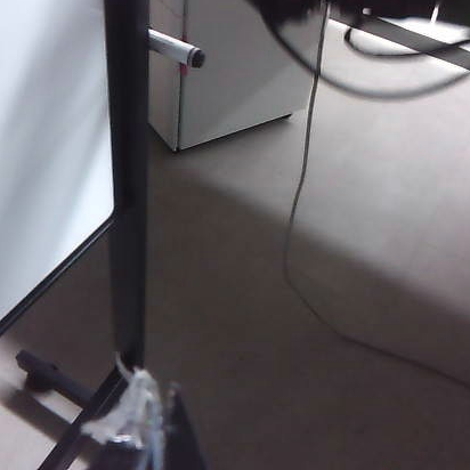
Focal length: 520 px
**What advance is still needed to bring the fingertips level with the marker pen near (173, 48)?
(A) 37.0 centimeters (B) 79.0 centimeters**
(A) 37.0 centimeters

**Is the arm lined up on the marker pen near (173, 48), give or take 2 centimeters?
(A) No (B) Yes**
(A) No

